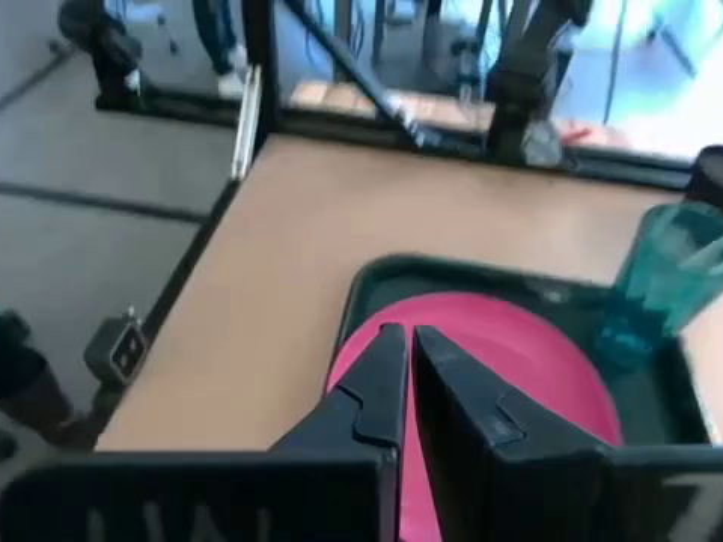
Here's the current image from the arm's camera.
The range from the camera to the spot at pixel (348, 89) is ninety-two centimetres.
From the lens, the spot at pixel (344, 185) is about seventy-two centimetres away.
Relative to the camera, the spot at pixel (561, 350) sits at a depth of forty-eight centimetres.
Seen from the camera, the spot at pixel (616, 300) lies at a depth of forty-eight centimetres.
